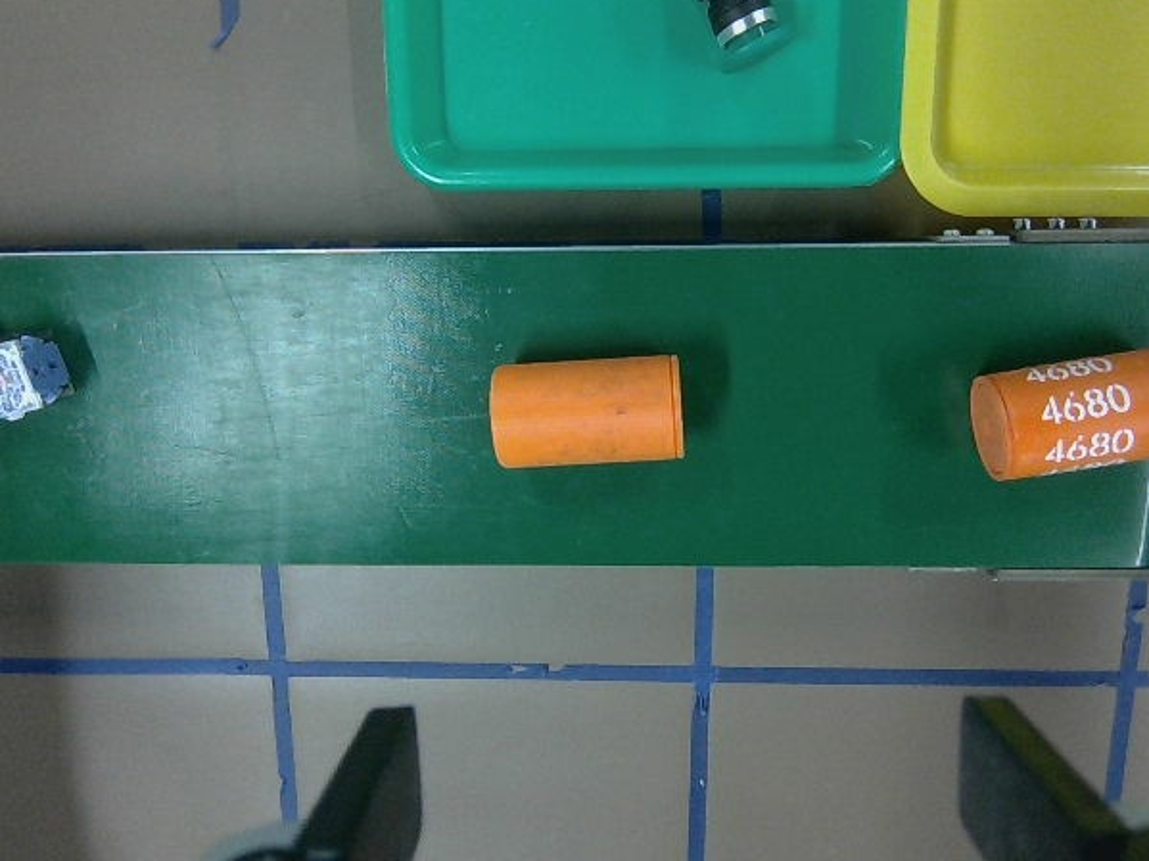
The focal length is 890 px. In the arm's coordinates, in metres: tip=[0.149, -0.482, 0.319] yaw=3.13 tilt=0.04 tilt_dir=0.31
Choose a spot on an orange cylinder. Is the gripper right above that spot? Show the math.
Orange cylinder: at (586, 411)
Spot straight below the gripper: (667, 455)
Offset right in the picture ≈ -0.034 m
Offset up in the picture ≈ 0.027 m
Picture right, in the arm's axes = (cos(yaw), sin(yaw)) = (cos(3.13), sin(3.13)) = (-1.000, 0.012)
Picture up, in the arm's axes = (-sin(yaw), cos(yaw)) = (-0.012, -1.000)
Move = offset right × picture right + offset up × picture up = -0.034 × (-1.000, 0.012) + 0.027 × (-0.012, -1.000) = (0.034, -0.027) m
New position = tip + move = (0.149, -0.482) + (0.034, -0.027) = (0.183, -0.509) m
Length of the move = √(0.034² + (-0.027)²) = 0.043 m
Lined up (within 0.02 m)? 0.043 ≥ 0.02, so no
